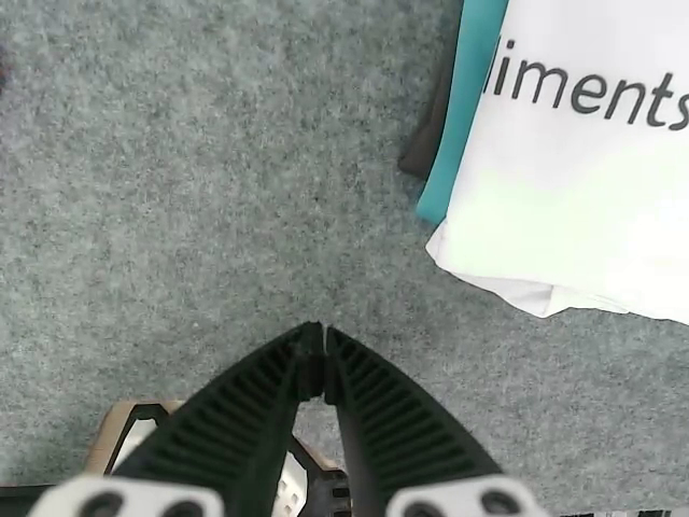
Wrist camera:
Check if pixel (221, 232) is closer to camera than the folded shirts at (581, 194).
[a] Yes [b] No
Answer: [b] No
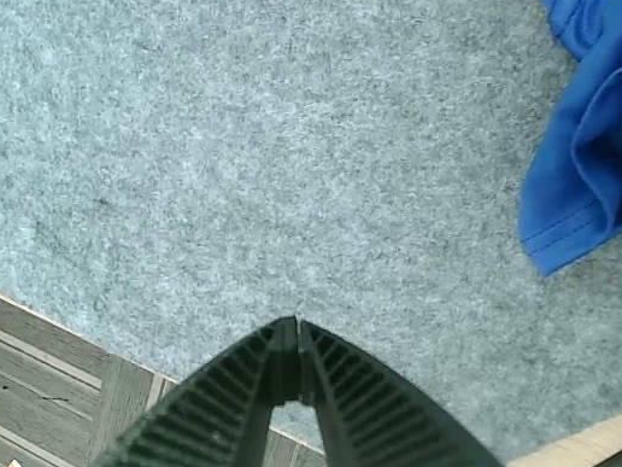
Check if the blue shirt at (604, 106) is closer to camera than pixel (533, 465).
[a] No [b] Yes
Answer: [b] Yes
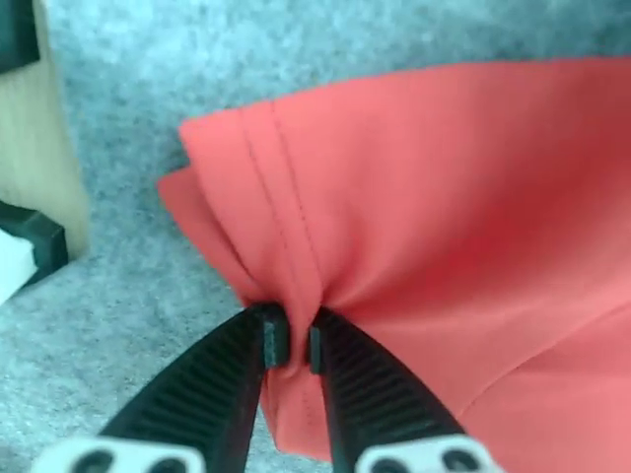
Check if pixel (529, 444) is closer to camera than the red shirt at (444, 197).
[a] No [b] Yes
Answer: [a] No
